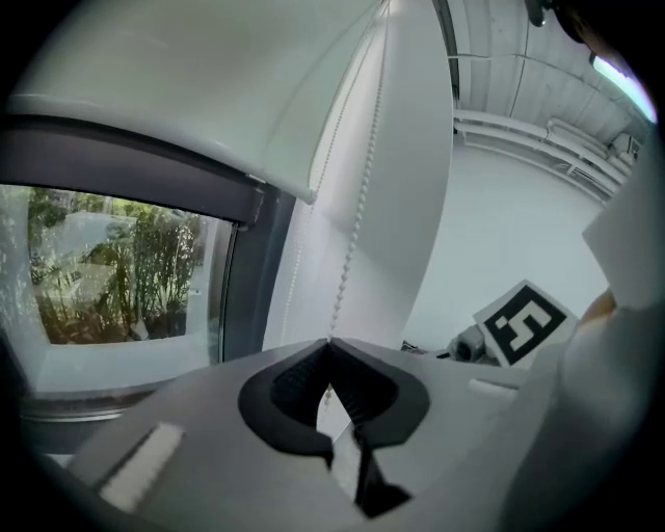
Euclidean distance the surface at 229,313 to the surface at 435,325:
154.5cm.
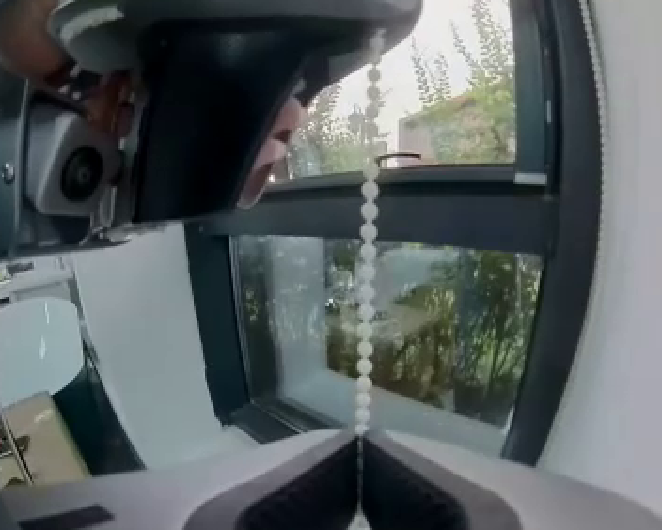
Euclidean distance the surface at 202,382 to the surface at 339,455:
81.0cm.
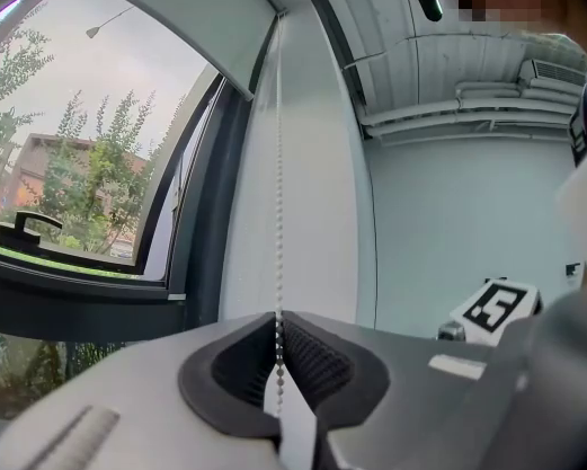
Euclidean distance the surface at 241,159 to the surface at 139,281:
30.6cm.
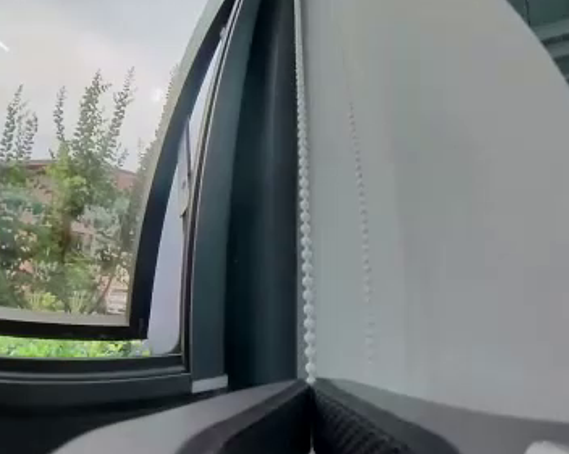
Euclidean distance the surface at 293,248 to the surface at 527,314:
17.6cm.
